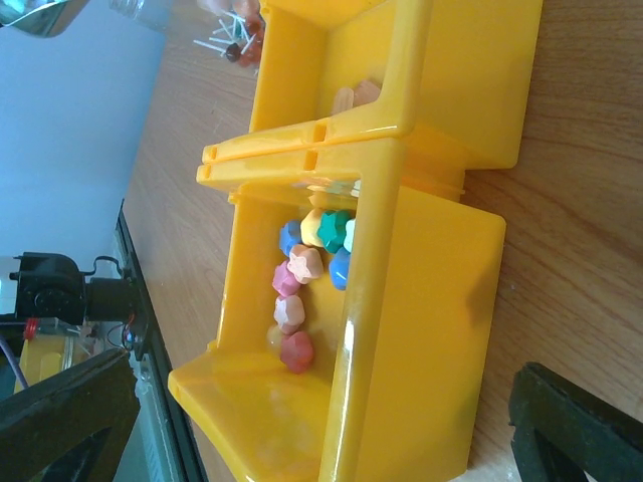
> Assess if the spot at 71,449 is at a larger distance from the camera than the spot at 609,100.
no
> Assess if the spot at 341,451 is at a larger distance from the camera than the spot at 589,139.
no
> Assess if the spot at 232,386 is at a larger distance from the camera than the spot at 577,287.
yes
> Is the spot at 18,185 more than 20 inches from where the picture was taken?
yes
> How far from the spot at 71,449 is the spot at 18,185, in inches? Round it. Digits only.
32
